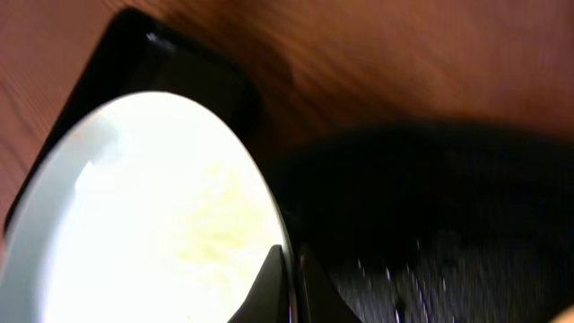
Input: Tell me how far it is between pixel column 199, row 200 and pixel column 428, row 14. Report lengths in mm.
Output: ~198 millimetres
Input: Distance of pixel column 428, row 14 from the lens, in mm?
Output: ~203 millimetres
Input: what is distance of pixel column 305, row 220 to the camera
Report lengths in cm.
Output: ~21.0 centimetres
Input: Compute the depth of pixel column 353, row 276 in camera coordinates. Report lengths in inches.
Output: ~7.5 inches
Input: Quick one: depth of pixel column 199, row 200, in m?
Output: ~0.130 metres
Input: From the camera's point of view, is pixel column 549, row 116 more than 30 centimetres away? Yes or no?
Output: no
